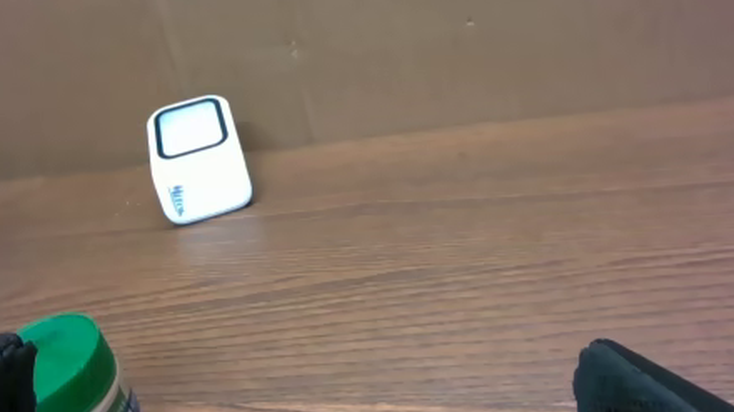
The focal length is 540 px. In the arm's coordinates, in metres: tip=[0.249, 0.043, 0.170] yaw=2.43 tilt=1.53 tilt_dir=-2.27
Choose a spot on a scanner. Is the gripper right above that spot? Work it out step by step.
Scanner: pixel (199, 160)
Going straight down, the gripper lands: below the picture
Error right in the picture: about -0.150 m
Error up in the picture: about 0.398 m
Picture right, in the arm's axes = (cos(yaw), sin(yaw)) = (cos(2.43), sin(2.43)) = (-0.757, 0.653)
Picture up, in the arm's axes = (-sin(yaw), cos(yaw)) = (-0.653, -0.757)
Move = error right * picture right + error up * picture up = -0.150 * (-0.757, 0.653) + 0.398 * (-0.653, -0.757) = (-0.146, -0.399) m
Target = tip + move = (0.249, 0.043) + (-0.146, -0.399) = (0.103, -0.356) m
Distance to move = sqrt((-0.146)^2 + (-0.399)^2) = 0.425 m
Lined up (within 0.02 m)? 0.425 >= 0.02, so no
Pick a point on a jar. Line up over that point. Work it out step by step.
Jar: pixel (75, 394)
Going straight down, the gripper lands: below the picture
Error right in the picture: about -0.138 m
Error up in the picture: about 0.104 m
Picture right, in the arm's axes = (cos(yaw), sin(yaw)) = (cos(2.43), sin(2.43)) = (-0.757, 0.653)
Picture up, in the arm's axes = (-sin(yaw), cos(yaw)) = (-0.653, -0.757)
Move = error right * picture right + error up * picture up = -0.138 * (-0.757, 0.653) + 0.104 * (-0.653, -0.757) = (0.037, -0.169) m
Target = tip + move = (0.249, 0.043) + (0.037, -0.169) = (0.286, -0.126) m
Distance to move = sqrt(0.037^2 + (-0.169)^2) = 0.173 m
Already lined up (within 0.02 m)? 0.173 >= 0.02, so no
